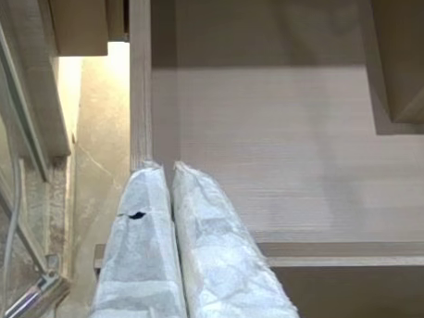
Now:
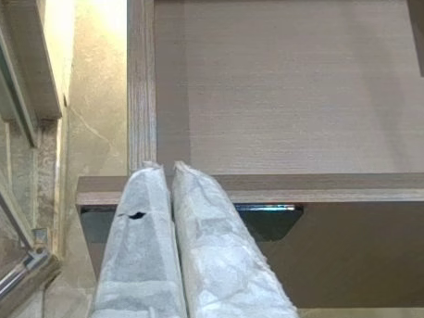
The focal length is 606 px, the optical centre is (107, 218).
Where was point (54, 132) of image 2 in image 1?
[64, 167]
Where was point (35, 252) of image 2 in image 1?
[48, 276]
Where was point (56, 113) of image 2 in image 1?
[65, 150]
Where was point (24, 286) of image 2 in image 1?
[38, 305]
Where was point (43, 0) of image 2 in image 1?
[55, 58]
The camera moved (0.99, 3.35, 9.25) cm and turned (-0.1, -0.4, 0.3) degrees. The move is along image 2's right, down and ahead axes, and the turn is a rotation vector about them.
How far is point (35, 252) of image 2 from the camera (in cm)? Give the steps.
In image 1: (48, 276)
Lens distortion: small
With the camera's turn undone = (48, 276) rotated by (0.1, 0.4, -0.3) degrees = (53, 275)
Shift in y = 275 - 252 = 23 px
Pixels from centre = 275 - 218 = 57 px
Depth = (focal length × move down - pixels from centre × move ahead) / shift = (606 × 3.35 - 57 × 9.25) / 23 = (2030.1 - 527.25) / 23 = 1502.85 / 23 = 65.3 cm
